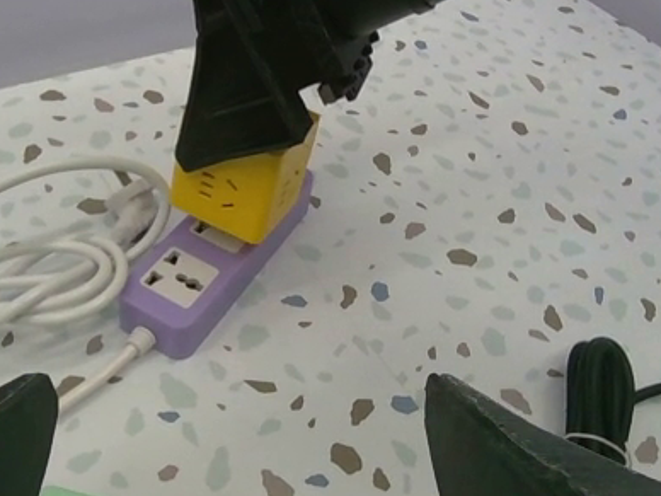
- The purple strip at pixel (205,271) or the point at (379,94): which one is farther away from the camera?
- the point at (379,94)
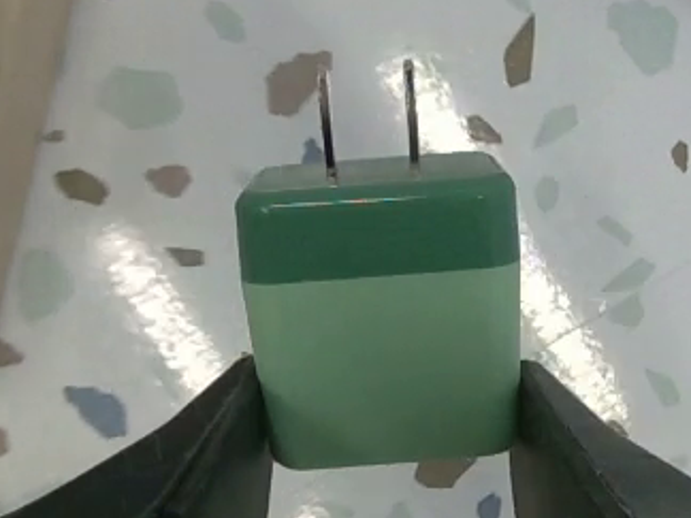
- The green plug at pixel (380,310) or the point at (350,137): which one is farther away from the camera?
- the point at (350,137)
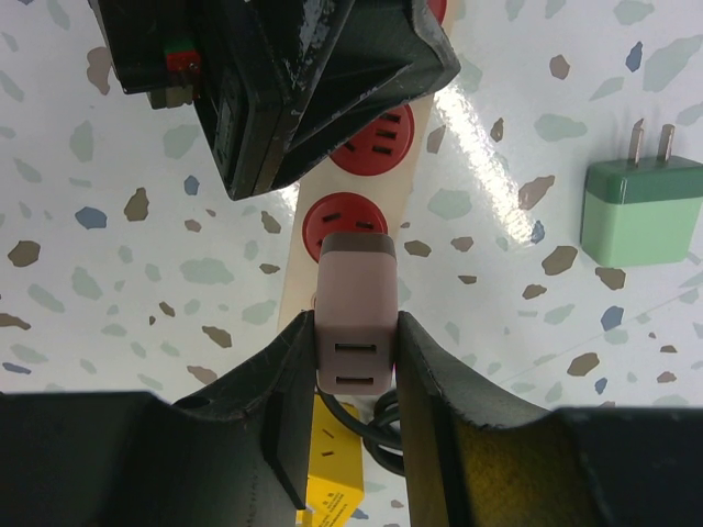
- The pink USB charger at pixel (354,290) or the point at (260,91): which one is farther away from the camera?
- the pink USB charger at pixel (354,290)
